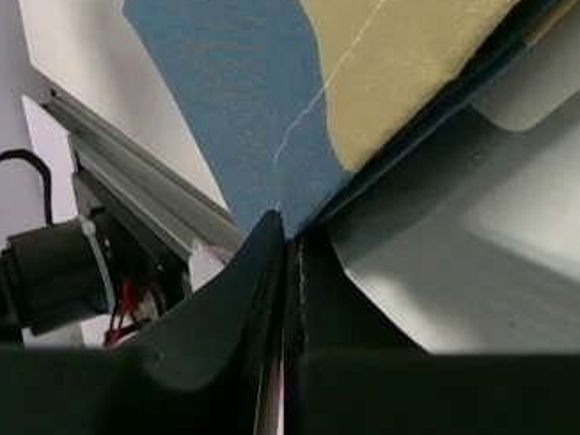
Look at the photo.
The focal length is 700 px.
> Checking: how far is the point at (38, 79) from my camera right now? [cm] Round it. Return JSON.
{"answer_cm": 68}
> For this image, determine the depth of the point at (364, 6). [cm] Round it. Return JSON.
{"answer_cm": 13}
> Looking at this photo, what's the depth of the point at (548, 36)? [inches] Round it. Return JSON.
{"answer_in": 4}
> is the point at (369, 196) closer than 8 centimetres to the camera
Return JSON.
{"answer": false}
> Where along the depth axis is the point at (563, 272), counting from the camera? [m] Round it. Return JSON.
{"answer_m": 0.13}
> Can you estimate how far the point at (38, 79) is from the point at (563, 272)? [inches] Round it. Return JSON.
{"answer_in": 25}
